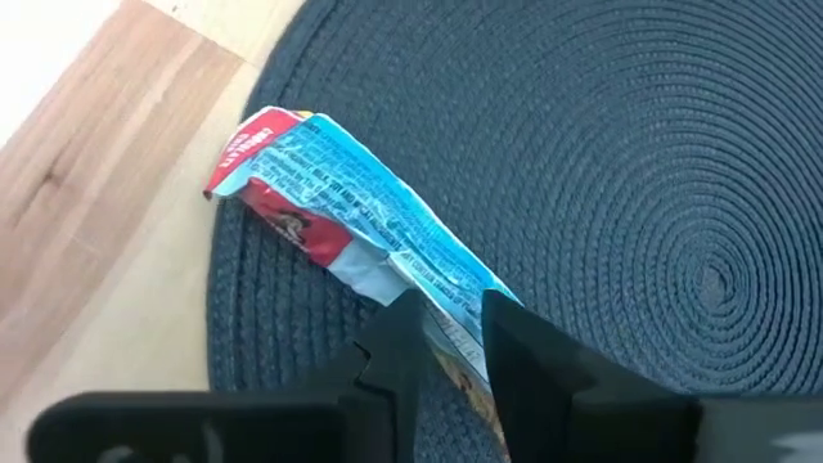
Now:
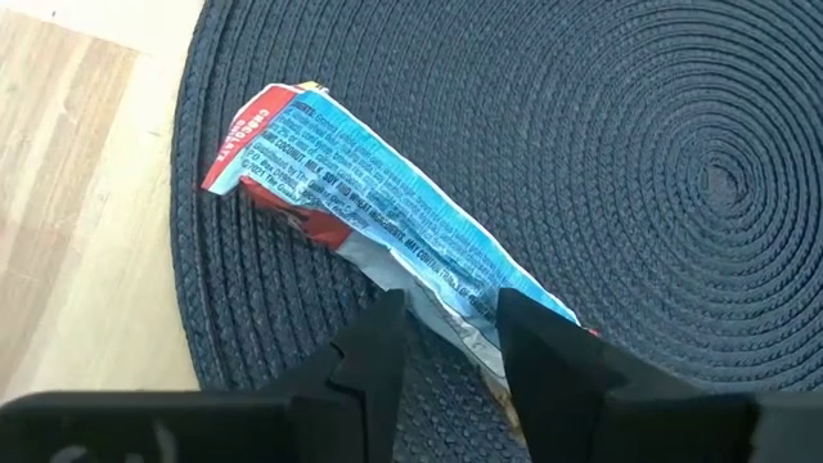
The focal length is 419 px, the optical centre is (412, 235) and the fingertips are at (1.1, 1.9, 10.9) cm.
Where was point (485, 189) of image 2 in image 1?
[509, 244]
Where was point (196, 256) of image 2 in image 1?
[234, 251]
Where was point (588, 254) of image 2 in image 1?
[589, 323]
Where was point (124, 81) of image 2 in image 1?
[224, 83]
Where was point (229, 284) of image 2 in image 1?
[259, 286]
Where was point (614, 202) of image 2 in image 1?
[619, 281]
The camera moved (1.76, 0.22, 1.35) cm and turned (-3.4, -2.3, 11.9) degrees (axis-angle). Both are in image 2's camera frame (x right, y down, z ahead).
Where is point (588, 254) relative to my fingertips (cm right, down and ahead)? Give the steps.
In image 1: (589, 323)
Lens distortion: small
Without the rotation = (589, 323) rotated by (3.4, 2.3, -11.9) degrees = (620, 259)
Disparity in x = 620 - 588 = 32 px
Pixels from centre = 620 - 412 = 208 px
Depth = (focal length × move right - pixels from centre × move ahead) / disparity = (419 × 1.76 - 208 × 1.35) / 32 = (737.44 - 280.8) / 32 = 456.64 / 32 = 14.3 cm
Right of the camera = (x - centre x) × depth / focal length = (588 - 412) × 14.3 / 419 = 6.0 cm
Down from the camera = (y - centre y) × depth / focal length = (254 - 235) × 14.3 / 419 = 0.6 cm
From the fingertips = (right, down, depth) - fingertips = (6.0, 0.6, 14.3) - (1.1, 1.9, 10.9) = (4.9, -1.3, 3.4) cm
Would closing now pinch that exact spot? no
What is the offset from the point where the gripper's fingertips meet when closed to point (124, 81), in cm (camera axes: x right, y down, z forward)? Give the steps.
In image 1: (224, 83)
Lens distortion: small
Without the rotation = (224, 83) rotated by (3.4, 2.3, -11.9) degrees = (210, 98)
Disparity in x = 210 - 124 = 86 px
Pixels from centre = 210 - 412 = -202 px
Depth = (focal length × move right - pixels from centre × move ahead) / disparity = (419 × 1.76 - (-202) × 1.35) / 86 = (737.44 - (-272.7)) / 86 = 1010.14 / 86 = 11.7 cm
Right of the camera ≈ -8.2 cm
Down from the camera ≈ -4.4 cm
From the fingertips = (right, down, depth) - fingertips = (-8.2, -4.4, 11.7) - (1.1, 1.9, 10.9) = (-9.3, -6.3, 0.8) cm
Would closing now pinch that exact spot? no
